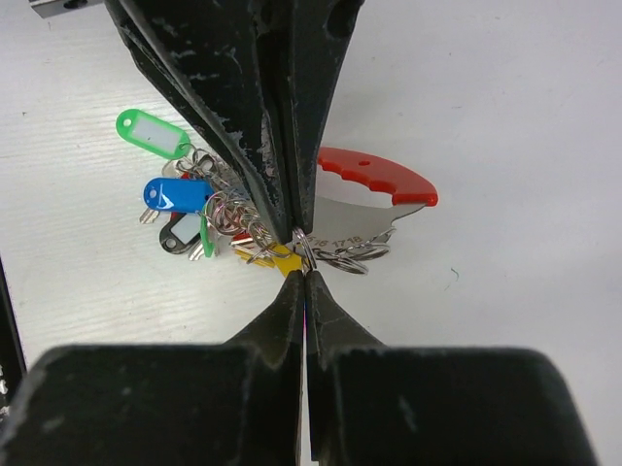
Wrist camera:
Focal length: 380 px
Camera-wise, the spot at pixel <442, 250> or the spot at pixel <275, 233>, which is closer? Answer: The spot at pixel <275, 233>, it seems.
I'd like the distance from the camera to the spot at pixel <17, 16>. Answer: Close to 9.3 in.
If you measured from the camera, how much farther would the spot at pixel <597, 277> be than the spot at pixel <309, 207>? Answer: Looks like 7.1 in.
